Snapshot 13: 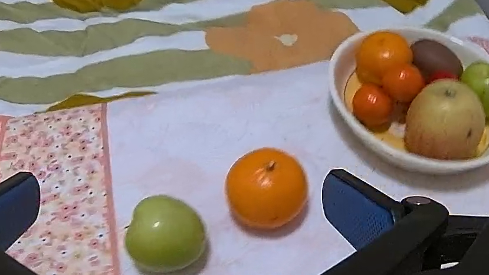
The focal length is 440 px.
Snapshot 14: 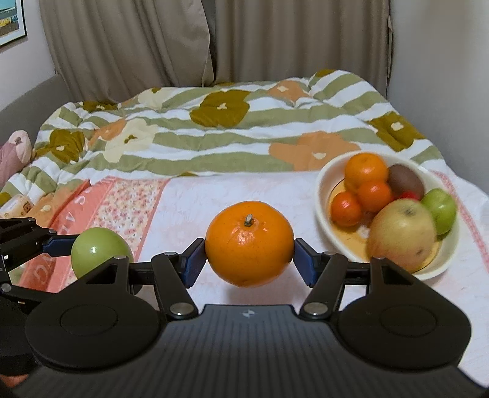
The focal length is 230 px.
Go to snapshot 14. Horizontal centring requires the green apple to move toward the right.
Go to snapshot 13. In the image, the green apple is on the left.
